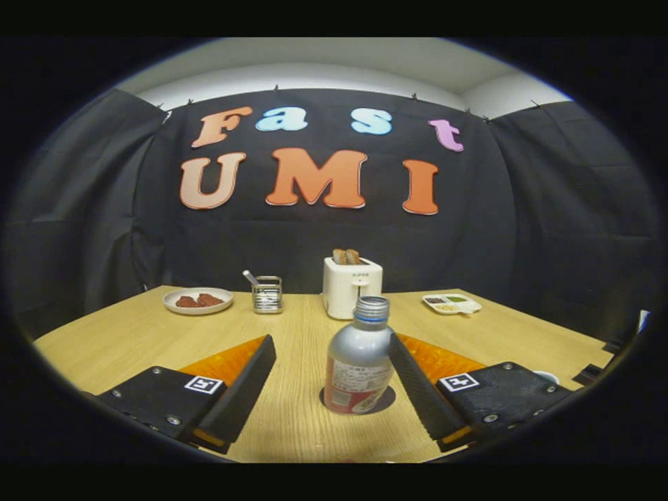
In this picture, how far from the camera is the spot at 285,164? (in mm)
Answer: 702
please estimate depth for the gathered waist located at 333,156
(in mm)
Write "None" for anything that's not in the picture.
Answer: None
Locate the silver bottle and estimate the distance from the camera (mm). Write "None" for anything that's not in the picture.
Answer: 358,365, 152 mm
